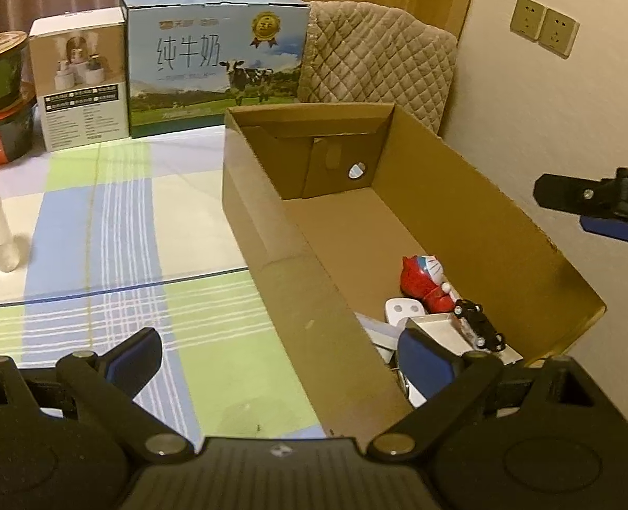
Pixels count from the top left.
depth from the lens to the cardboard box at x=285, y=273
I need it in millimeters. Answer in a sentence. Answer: In this image, the depth of the cardboard box at x=285, y=273 is roughly 289mm.
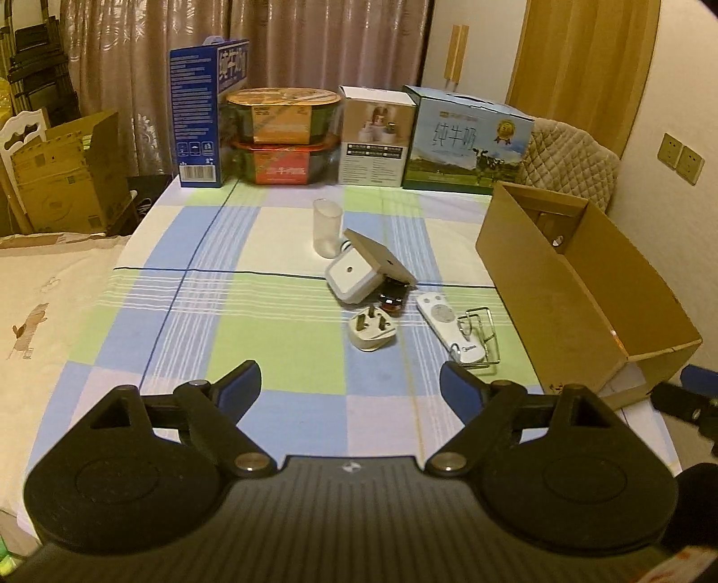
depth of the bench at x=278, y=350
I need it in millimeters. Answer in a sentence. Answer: In this image, the depth of the bench at x=278, y=350 is roughly 360mm.
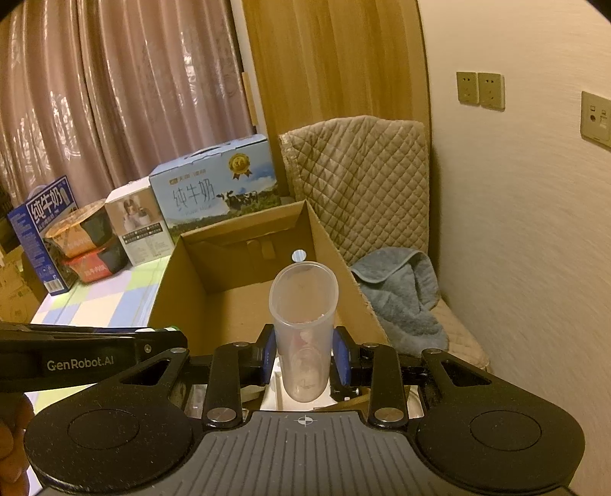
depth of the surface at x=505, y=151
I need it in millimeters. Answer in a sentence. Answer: In this image, the depth of the surface at x=505, y=151 is roughly 510mm.
